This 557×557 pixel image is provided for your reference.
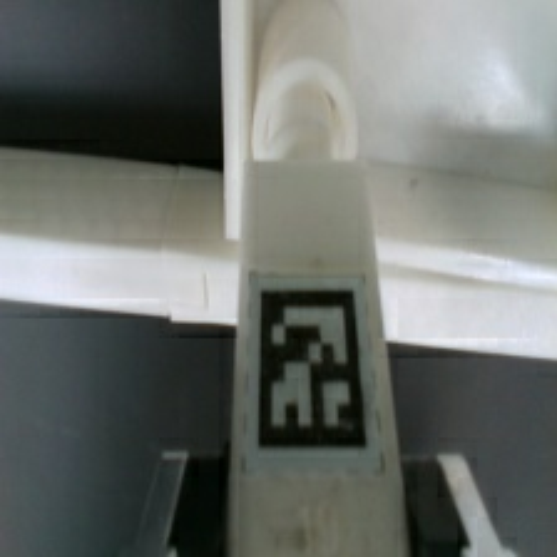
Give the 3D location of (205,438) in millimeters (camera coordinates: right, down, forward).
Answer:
(-49, 59, 250)

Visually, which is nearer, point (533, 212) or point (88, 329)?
point (533, 212)

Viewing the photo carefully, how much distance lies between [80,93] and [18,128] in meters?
0.032

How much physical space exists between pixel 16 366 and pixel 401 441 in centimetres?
23.0

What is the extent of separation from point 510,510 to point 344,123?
236 mm

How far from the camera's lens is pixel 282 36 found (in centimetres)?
11.2

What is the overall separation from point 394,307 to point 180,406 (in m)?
0.142

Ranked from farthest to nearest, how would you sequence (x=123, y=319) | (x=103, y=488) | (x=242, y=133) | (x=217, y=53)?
(x=103, y=488) → (x=123, y=319) → (x=217, y=53) → (x=242, y=133)

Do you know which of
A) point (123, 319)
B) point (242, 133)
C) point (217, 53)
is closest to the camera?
point (242, 133)

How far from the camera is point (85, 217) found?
0.150 meters

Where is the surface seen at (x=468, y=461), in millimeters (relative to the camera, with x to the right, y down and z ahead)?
(115, 65, 244)

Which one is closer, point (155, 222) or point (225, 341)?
point (155, 222)

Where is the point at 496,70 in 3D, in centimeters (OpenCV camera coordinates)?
(7.6, -4.1, 14.0)

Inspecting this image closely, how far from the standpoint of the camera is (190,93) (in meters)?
0.152

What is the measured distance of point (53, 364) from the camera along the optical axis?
8.97 inches

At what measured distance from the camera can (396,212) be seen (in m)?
0.149

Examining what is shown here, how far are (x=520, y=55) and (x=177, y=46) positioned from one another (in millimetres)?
122

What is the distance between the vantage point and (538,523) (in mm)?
270

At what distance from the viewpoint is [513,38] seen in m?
0.135

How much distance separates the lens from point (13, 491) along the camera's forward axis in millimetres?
290

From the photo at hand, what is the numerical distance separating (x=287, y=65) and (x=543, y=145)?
10.8cm

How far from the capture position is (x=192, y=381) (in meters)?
0.227
